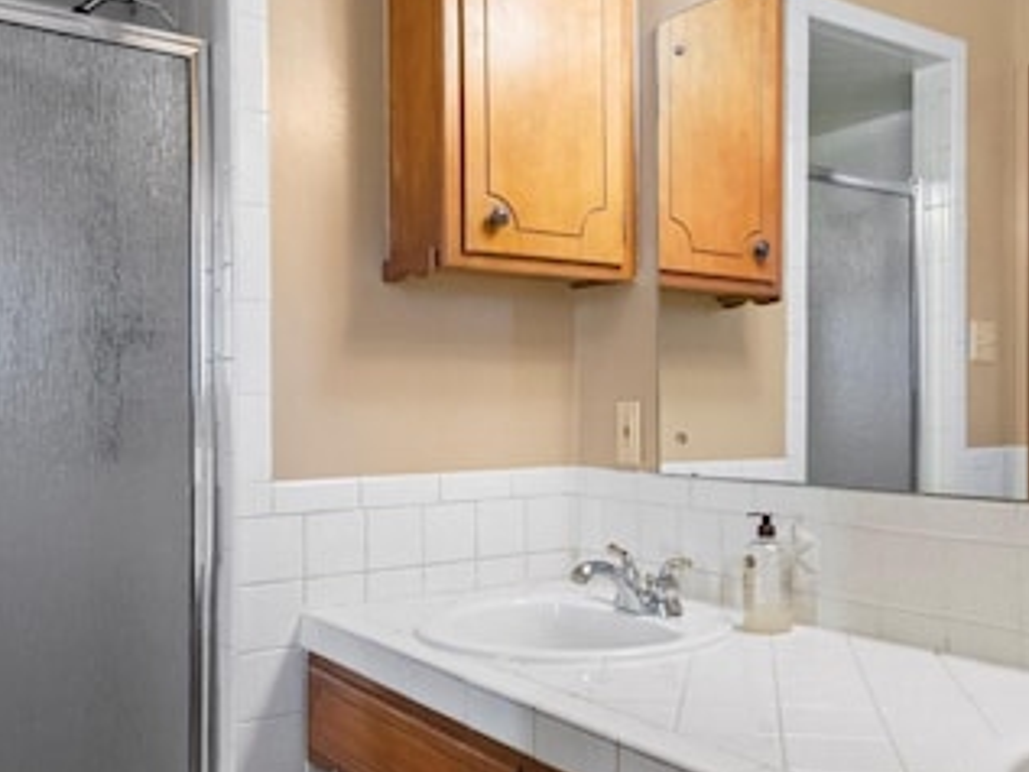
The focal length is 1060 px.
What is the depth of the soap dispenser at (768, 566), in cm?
157.5
